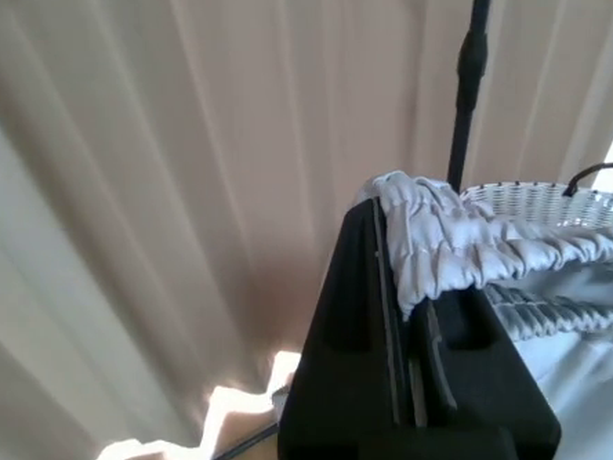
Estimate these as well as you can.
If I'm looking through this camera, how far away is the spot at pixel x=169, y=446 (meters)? ~0.983 m
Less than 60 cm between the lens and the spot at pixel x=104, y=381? No
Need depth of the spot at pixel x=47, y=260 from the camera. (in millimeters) ~565 mm
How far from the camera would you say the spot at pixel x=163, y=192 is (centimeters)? ~64.2 cm
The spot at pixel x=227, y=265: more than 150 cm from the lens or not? No
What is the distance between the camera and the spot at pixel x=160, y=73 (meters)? ~0.557 m
